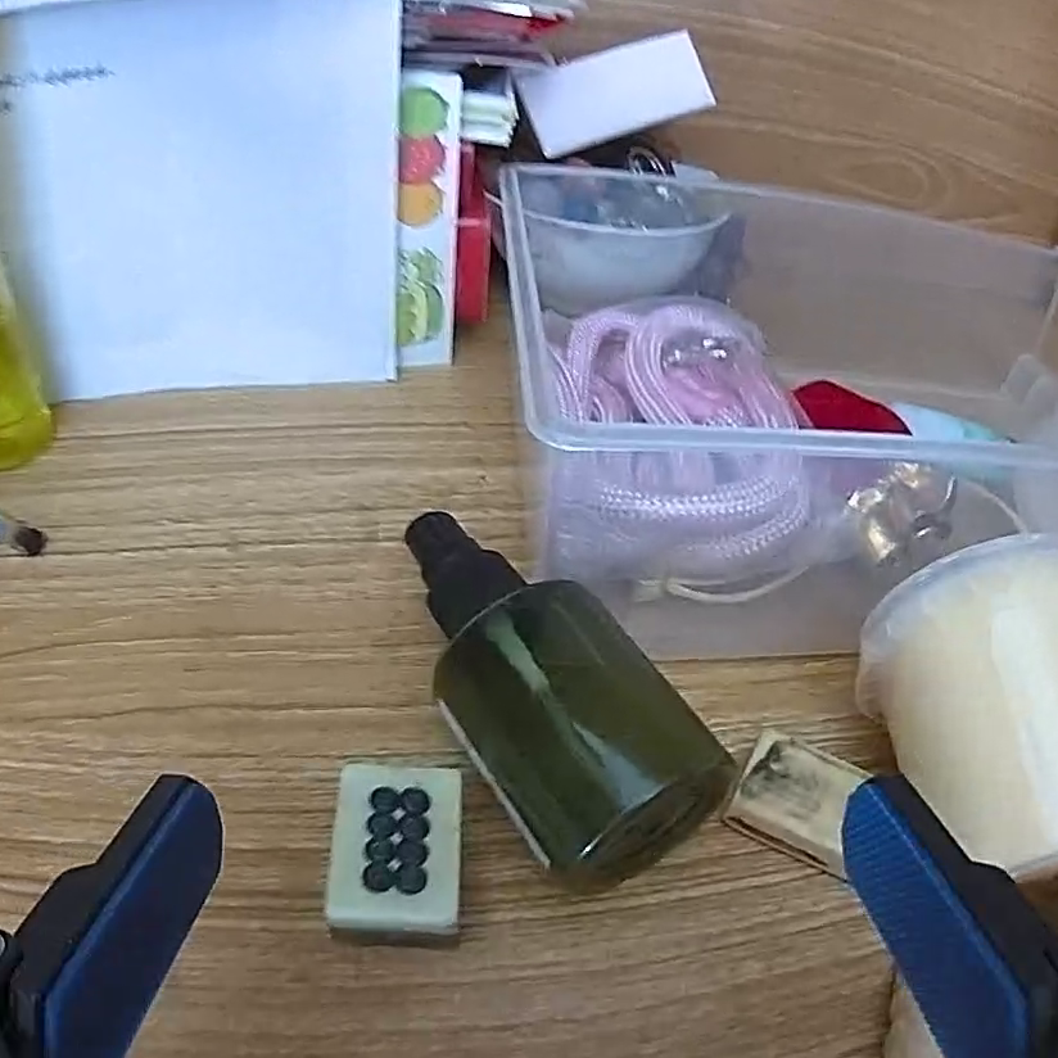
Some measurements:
### The cream-filled plastic cup would end up on which side, right or left, if the picture were turned through 360°?
Right

### If the cream-filled plastic cup were in the middle of the frame, which direction, right or left, would the camera turn to put the mahjong tile near x=394, y=850 there instead?
Left

### Is the dark green spray bottle near x=565, y=715's center x pixel coordinate less than the mahjong tile near x=394, y=850's?
No

### If the wrist turned the camera away from the matchbox, would it be turning right or left?
Left

### For someone looking through this camera's viewfinder, is the matchbox on their right or left?
Right

